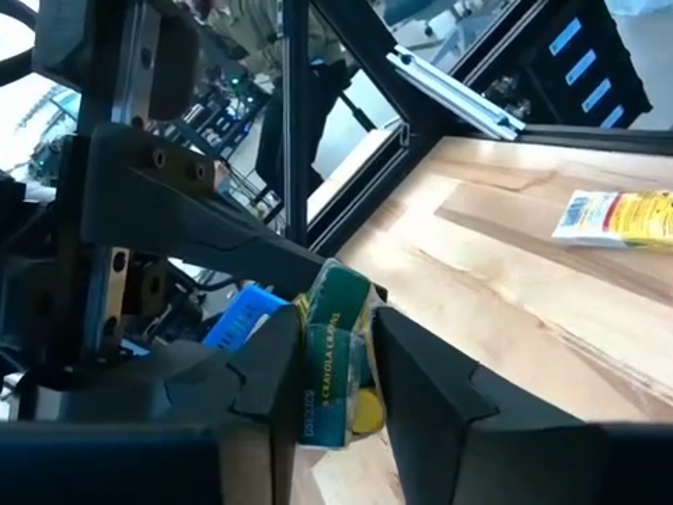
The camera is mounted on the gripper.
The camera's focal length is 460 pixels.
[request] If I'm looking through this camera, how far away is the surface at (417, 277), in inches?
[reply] 15.5
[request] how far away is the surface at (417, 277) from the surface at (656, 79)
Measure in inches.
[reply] 66.5
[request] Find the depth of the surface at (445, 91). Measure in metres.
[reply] 0.459
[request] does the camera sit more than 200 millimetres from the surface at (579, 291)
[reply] Yes.
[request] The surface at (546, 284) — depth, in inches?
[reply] 11.8
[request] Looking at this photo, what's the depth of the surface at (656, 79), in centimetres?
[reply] 160.9
